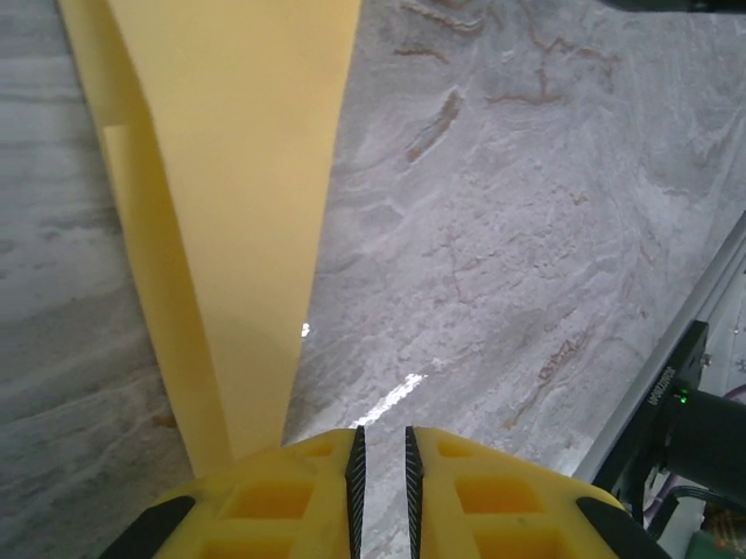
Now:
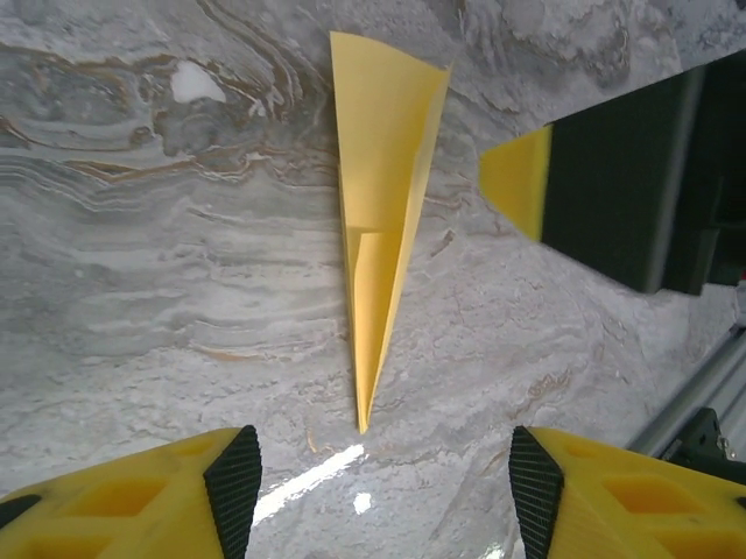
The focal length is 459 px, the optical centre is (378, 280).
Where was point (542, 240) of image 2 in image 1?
moved
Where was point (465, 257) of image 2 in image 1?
[478, 156]
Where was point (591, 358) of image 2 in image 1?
[618, 297]
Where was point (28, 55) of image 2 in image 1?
out of view
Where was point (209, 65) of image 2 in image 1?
out of view
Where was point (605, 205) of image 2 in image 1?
out of view
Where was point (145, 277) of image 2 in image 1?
out of view
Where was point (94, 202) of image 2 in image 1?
out of view
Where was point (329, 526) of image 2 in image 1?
out of view
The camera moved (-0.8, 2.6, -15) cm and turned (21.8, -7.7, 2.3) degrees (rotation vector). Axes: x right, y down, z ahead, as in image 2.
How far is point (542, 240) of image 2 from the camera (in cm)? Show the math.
Same point in image 1: it moved, so can't triangulate
Estimated depth ≈ 14.1 cm
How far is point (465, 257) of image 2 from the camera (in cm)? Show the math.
Same point in image 1: (478, 156)
Lens distortion: small
Corrected for the turn = (478, 156) rotated by (-21.8, 7.7, -2.3) degrees = (540, 328)
Disparity in x = 540 - 465 = 75 px
Pixels from centre = 540 - 378 = 162 px
Depth = (focal length × move right - pixels from centre × move ahead) / disparity = (459 × (-0.8) - 162 × (-15)) / 75 = (-367.2 - (-2430)) / 75 = 2062.8 / 75 = 27.5 cm
